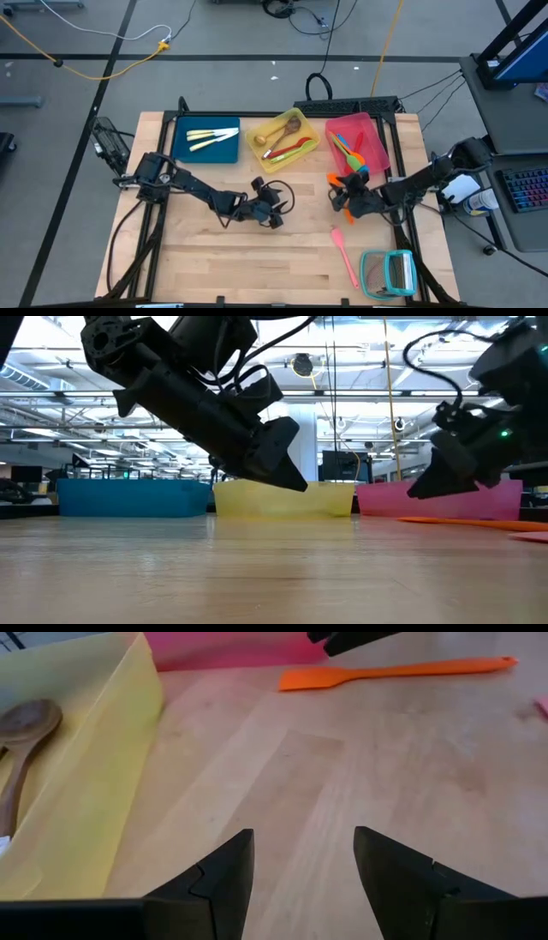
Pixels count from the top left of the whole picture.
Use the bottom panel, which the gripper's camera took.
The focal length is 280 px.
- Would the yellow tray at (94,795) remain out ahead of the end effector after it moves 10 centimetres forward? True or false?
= False
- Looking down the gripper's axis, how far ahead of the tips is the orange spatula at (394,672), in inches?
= 7.2
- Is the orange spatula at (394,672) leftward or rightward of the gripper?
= right
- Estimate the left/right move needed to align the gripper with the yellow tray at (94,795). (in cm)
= left by 12.0
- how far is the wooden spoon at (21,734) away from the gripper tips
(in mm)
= 308
